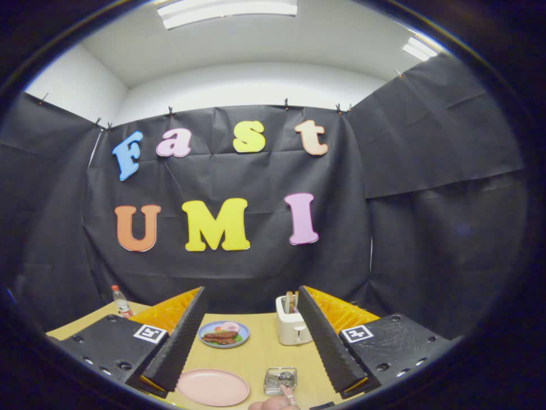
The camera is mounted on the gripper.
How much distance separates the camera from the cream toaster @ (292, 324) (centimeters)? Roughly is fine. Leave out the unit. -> 39
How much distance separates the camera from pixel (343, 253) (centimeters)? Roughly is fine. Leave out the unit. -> 83
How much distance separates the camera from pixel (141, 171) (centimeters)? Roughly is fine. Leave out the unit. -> 75
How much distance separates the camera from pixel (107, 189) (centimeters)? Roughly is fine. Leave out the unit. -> 70
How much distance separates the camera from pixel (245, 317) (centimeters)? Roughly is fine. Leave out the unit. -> 64
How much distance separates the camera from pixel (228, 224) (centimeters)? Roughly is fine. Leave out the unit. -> 79
